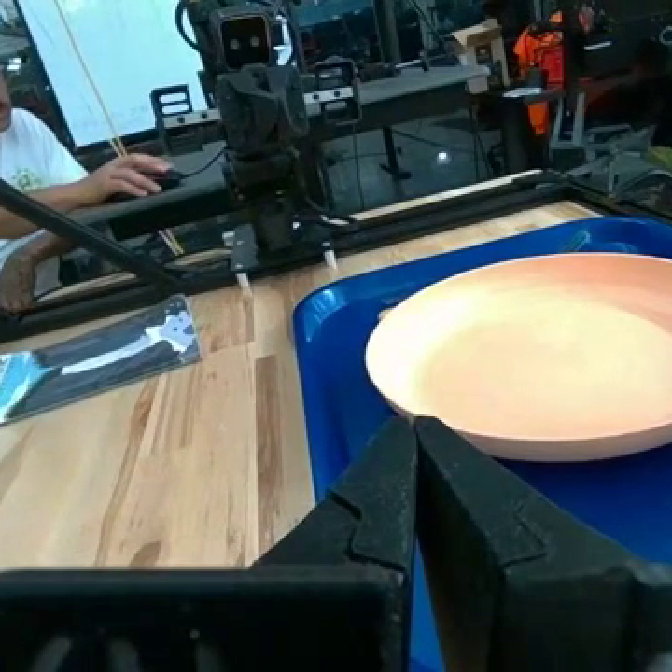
Along the gripper's forward direction, how far do the fingertips have left to the plate at (564, 350) in inches?
Answer: ~11.9 inches
Left of the end effector or right of it, where's the plate at (564, 350)?
Answer: right
